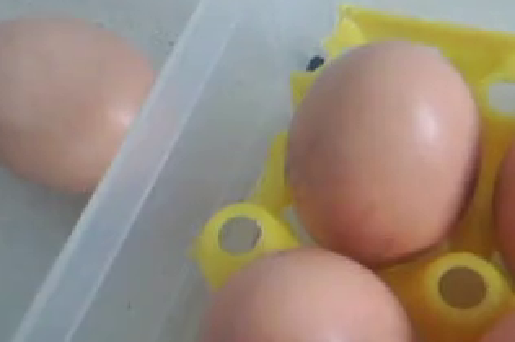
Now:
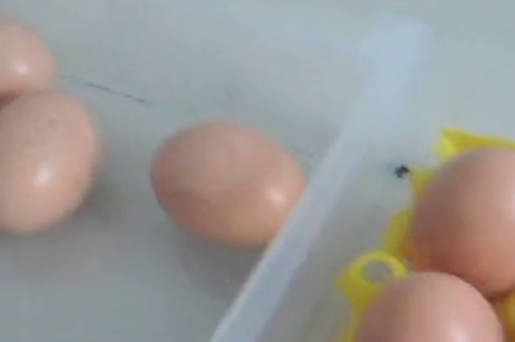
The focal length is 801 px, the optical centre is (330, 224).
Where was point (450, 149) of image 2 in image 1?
[355, 34]
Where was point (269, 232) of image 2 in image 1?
[102, 173]
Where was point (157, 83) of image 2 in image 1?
out of view
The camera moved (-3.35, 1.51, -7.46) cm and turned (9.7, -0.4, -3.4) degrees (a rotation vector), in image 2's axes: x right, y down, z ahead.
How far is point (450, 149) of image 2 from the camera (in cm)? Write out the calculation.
Match in image 1: (355, 34)
Lens distortion: small
Corrected for the turn = (355, 34) rotated by (-9.7, 0.4, 3.4) degrees = (367, 175)
Disparity in x = 367 − 450 = -83 px
Pixels from centre = 367 − 330 = 37 px
Depth = (focal length × move right − pixels from centre × move ahead) / disparity = (801 × (-3.35) − 37 × (-7.46)) / (-83) = (-2683.35 − (-276.02)) / (-83) = -2407.33 / (-83) = 29.0 cm
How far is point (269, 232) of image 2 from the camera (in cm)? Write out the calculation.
Match in image 1: (102, 173)
Lens distortion: small
Corrected for the turn = (102, 173) rotated by (-9.7, 0.4, 3.4) degrees = (107, 296)
Disparity in x = 107 − 269 = -162 px
Pixels from centre = 107 − 330 = -223 px
Depth = (focal length × move right − pixels from centre × move ahead) / disparity = (801 × (-3.35) − (-223) × (-7.46)) / (-162) = (-2683.35 − 1663.58) / (-162) = -4346.93 / (-162) = 26.8 cm
